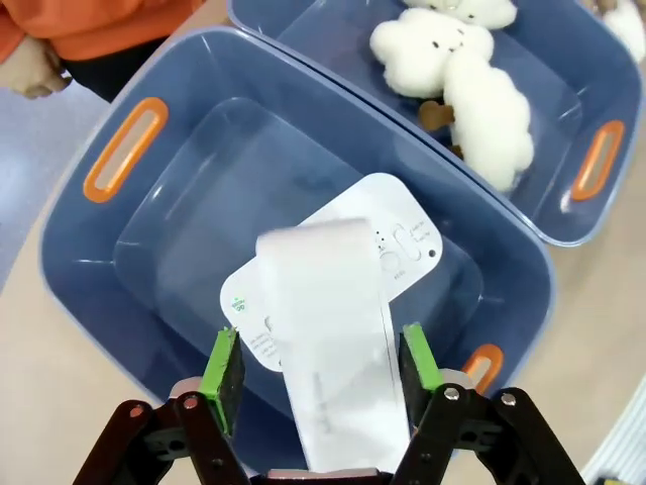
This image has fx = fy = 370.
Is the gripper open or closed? The gripper is open, with its fingers spread apart.
which is nearer, the spot at (623,210) or the spot at (332,343) the spot at (332,343)
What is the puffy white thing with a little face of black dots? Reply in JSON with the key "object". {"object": "plush toy"}
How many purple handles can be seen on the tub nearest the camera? None; its two handles are orange.
